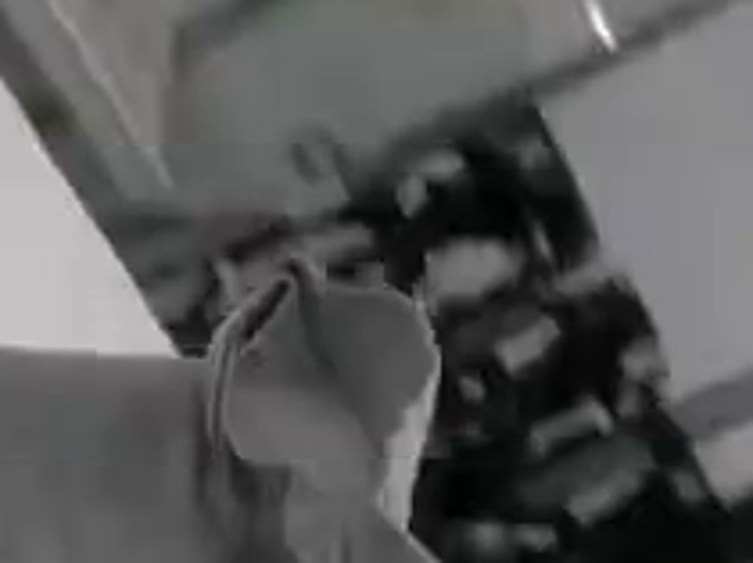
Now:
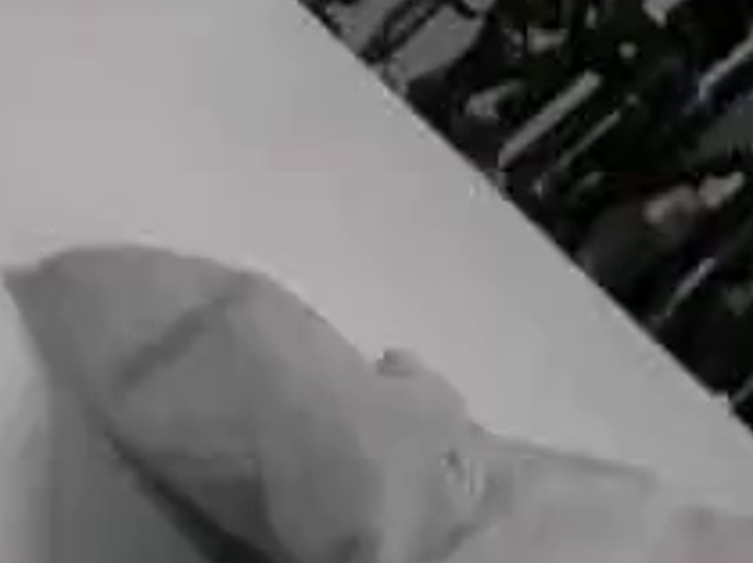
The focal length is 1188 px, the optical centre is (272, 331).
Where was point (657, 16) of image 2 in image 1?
[509, 364]
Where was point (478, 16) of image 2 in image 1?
hidden
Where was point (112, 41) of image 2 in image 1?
out of view
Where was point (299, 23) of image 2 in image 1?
[119, 297]
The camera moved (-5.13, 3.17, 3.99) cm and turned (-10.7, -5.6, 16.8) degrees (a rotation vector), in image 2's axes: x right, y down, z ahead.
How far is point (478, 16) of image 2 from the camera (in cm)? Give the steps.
In image 1: hidden, so can't triangulate
Depth ≈ 113.7 cm
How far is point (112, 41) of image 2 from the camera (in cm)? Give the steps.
In image 1: out of view, so can't triangulate
Depth ≈ 37.8 cm
